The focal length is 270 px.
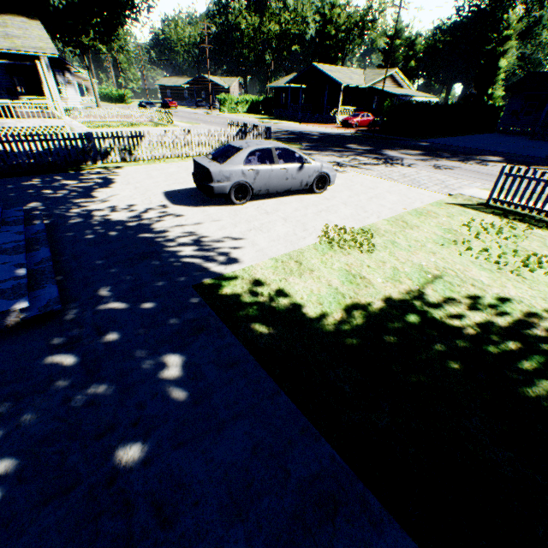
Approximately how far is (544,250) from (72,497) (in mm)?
9427

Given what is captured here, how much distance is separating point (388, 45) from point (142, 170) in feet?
259

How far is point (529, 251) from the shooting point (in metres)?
6.44

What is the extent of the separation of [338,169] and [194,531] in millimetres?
13800

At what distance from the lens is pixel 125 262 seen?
534 cm

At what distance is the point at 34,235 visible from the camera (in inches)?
229

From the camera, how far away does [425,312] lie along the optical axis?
4.41 meters

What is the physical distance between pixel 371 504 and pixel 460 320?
10.2 feet

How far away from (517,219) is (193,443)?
33.7 feet

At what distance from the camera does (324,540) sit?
6.82ft

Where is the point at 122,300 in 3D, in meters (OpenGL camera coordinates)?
(-2.43, -0.42, -4.38)

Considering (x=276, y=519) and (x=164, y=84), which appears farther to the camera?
(x=164, y=84)

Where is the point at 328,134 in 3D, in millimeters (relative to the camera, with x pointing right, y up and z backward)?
(5169, 13227, -26047)

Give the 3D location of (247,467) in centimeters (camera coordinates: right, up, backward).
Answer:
(-24, -175, -247)

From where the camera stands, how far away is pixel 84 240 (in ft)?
19.9

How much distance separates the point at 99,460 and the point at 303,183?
8507 mm

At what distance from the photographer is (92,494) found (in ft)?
7.43

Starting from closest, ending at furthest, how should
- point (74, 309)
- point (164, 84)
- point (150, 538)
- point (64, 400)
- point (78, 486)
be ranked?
1. point (150, 538)
2. point (78, 486)
3. point (64, 400)
4. point (74, 309)
5. point (164, 84)

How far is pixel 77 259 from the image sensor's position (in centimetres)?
539

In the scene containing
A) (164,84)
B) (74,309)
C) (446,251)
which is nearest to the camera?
(74,309)

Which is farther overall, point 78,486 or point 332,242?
point 332,242

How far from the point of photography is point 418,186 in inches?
436

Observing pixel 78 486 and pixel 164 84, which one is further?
pixel 164 84
